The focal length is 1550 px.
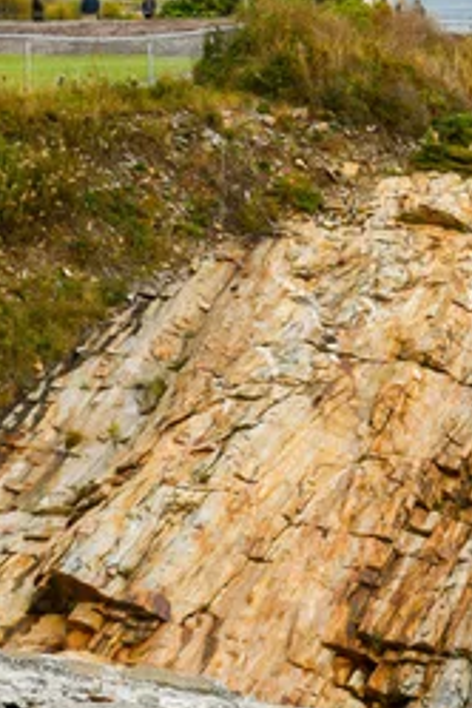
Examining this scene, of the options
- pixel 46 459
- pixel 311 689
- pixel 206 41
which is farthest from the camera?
pixel 206 41

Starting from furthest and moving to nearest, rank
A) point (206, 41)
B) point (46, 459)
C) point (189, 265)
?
point (206, 41) > point (189, 265) > point (46, 459)

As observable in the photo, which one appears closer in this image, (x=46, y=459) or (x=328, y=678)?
(x=328, y=678)

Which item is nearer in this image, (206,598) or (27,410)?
(206,598)

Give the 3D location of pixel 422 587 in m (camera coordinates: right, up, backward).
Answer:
(1.55, -1.93, -12.93)

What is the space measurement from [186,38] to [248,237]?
308 inches

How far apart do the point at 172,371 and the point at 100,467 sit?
1.70 meters

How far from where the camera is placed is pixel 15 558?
13471mm

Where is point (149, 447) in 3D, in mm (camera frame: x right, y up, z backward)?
(-807, -873, -14646)

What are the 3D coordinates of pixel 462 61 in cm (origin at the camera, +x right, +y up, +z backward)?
(339, 440, -2305)

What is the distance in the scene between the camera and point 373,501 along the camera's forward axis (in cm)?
1367

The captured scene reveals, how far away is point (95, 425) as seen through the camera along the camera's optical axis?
50.2 feet

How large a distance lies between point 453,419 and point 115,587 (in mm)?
3804

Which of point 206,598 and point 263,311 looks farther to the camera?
point 263,311

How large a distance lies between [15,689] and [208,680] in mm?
1623

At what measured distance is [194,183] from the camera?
61.9ft

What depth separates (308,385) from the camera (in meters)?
15.0

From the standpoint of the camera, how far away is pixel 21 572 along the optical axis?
13284 mm

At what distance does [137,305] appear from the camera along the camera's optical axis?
1697cm

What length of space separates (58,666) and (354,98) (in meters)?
11.5

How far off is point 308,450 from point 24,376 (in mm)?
3226

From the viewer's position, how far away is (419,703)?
39.4ft

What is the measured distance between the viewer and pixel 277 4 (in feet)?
75.5
